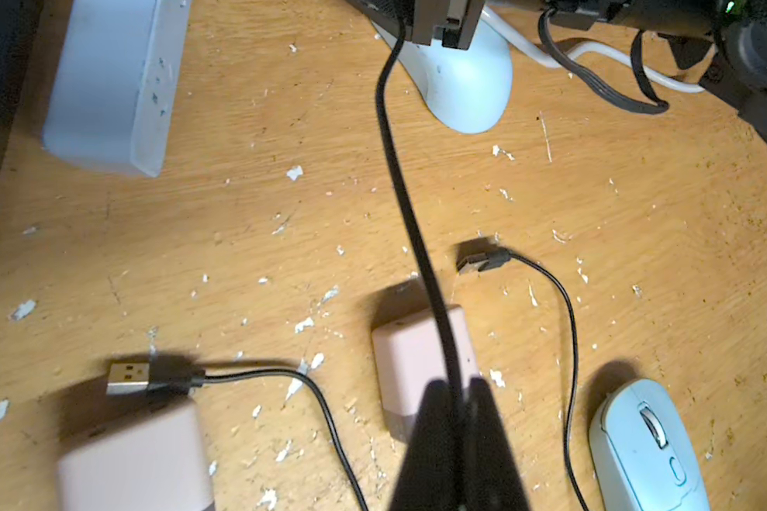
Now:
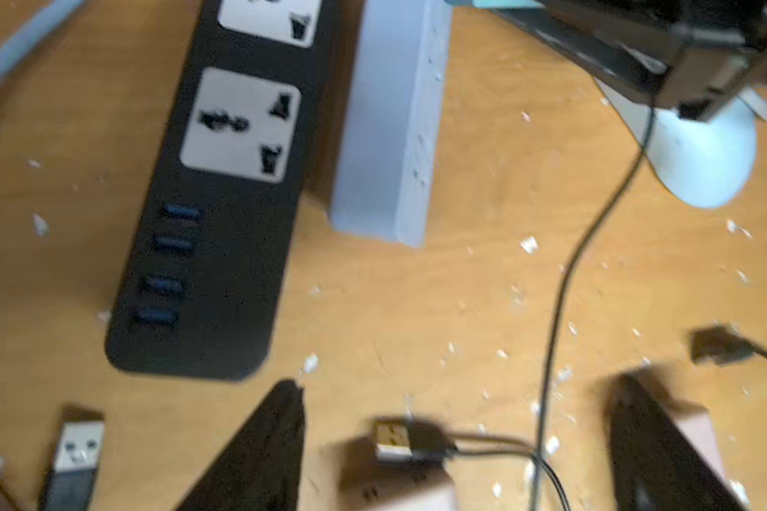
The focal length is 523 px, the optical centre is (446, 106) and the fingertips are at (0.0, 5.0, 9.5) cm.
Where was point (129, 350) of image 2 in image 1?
out of view
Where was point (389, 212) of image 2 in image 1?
[122, 137]
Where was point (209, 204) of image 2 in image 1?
out of view
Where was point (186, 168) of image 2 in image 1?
out of view
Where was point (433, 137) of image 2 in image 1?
[177, 62]
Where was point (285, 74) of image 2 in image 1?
out of view
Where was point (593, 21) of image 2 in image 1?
out of view
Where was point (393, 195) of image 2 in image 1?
[127, 120]
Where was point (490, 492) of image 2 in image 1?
[249, 414]
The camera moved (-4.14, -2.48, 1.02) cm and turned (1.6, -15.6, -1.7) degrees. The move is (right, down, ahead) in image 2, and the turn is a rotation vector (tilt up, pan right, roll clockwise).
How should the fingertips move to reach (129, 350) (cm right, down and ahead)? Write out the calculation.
Match in image 1: out of view, so can't triangulate
Depth ≈ 15.9 cm
Right of the camera ≈ -9.7 cm
Down from the camera ≈ 7.0 cm
Offset = (right, down, depth) - fingertips = (-9.7, 7.0, 15.9) - (0.0, 5.0, 9.5) = (-9.7, 2.0, 6.4) cm
Is that point where the fingertips would close? no
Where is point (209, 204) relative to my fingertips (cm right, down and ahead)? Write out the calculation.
Match in image 1: out of view, so can't triangulate
Depth ≈ 17.5 cm
Right of the camera ≈ -8.0 cm
Down from the camera ≈ 3.1 cm
Offset = (right, down, depth) - fingertips = (-8.0, 3.1, 17.5) - (0.0, 5.0, 9.5) = (-8.0, -1.9, 8.0) cm
Is that point where the fingertips would close? no
